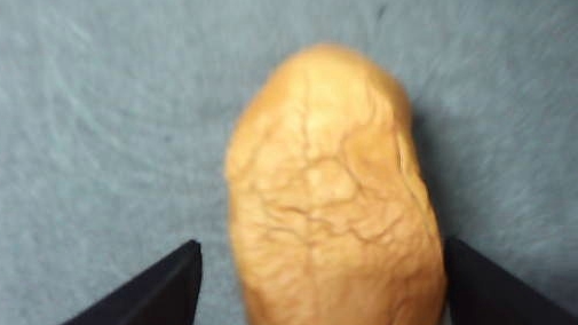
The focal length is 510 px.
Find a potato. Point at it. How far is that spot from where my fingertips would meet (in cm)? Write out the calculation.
Where the fingertips would meet: pixel (325, 256), depth ≈ 12.3 cm
Potato: pixel (335, 226), depth ≈ 10.8 cm
Forward = object depth − fingertip depth = 10.8 − 12.3 = -1.5 cm
Right of the fingertips ≈ 0.2 cm
Down from the fingertips ≈ -1.0 cm
Total distance = √(forward² + right² + down²) = √((-1.5)² + 0.2² + (-1.0)²) = 1.8 cm
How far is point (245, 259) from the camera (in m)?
0.11
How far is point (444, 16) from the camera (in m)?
0.17
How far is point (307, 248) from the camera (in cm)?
10.8
